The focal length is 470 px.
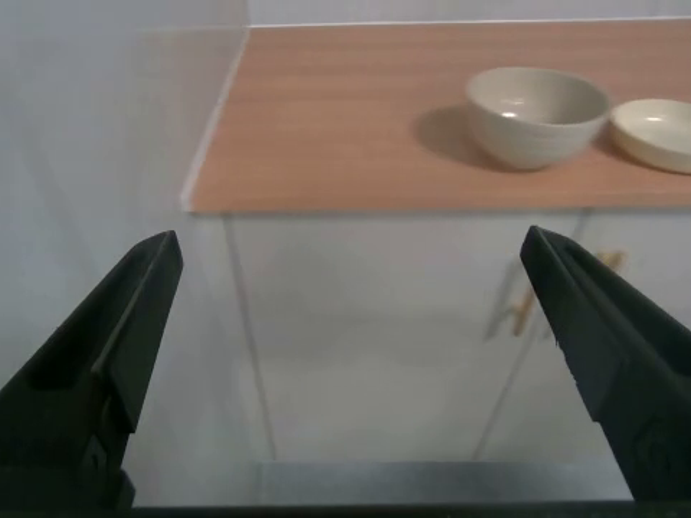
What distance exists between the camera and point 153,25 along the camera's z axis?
14.89 inches

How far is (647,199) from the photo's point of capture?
1.562 feet

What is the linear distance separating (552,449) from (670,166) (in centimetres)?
62.3

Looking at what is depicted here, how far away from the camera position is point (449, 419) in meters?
0.811

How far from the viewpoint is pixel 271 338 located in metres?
0.624

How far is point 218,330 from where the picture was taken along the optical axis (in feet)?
1.905

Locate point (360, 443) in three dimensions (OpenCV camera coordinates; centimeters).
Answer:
(2.6, 34.0, 86.0)

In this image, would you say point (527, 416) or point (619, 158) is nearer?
point (619, 158)

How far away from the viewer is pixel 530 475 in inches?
40.66

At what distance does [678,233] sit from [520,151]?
0.729ft

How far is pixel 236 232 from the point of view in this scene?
49.3cm

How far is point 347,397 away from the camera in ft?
2.431

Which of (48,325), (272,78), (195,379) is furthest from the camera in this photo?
(272,78)

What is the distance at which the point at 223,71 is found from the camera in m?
0.607

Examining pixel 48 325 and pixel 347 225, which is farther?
pixel 347 225

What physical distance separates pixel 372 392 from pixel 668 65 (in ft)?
2.350

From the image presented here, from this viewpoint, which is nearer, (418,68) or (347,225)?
(347,225)

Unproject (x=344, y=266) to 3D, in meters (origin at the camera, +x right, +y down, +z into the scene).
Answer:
(-0.002, 0.009, 0.537)

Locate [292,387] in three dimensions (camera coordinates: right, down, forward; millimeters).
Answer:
(-81, 196, 709)

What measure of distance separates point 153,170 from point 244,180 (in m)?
0.107

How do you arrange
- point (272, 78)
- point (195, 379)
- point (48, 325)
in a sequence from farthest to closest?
1. point (272, 78)
2. point (195, 379)
3. point (48, 325)

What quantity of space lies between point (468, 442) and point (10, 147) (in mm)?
863

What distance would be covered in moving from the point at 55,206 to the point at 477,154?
42.3cm
